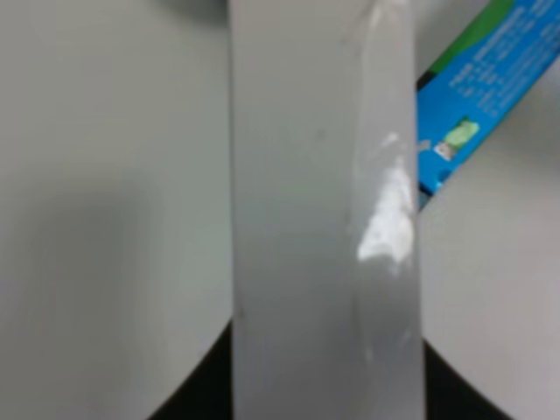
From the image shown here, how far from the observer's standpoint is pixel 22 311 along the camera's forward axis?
23.4 cm

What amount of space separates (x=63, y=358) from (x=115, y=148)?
97 millimetres

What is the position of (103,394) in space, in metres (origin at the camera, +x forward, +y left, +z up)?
(0.225, 0.076, -0.076)

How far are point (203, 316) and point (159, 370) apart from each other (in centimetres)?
2.9

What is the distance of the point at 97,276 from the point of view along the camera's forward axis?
238 millimetres

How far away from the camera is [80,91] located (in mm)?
259

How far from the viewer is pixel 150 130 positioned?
25.5 cm

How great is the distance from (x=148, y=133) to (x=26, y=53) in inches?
2.93

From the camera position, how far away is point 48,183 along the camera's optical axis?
24.8cm

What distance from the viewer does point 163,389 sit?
0.226 meters

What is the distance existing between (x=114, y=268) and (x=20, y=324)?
45mm

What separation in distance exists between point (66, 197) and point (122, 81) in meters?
0.062

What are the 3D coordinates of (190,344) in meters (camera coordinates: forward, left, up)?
(0.231, 0.041, -0.057)

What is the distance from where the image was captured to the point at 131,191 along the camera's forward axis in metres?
0.248

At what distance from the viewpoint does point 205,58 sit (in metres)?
0.266

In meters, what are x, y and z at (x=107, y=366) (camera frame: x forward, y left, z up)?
(0.228, 0.076, -0.065)

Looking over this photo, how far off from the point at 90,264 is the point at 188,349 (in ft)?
0.192

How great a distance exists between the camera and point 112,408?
22.3cm
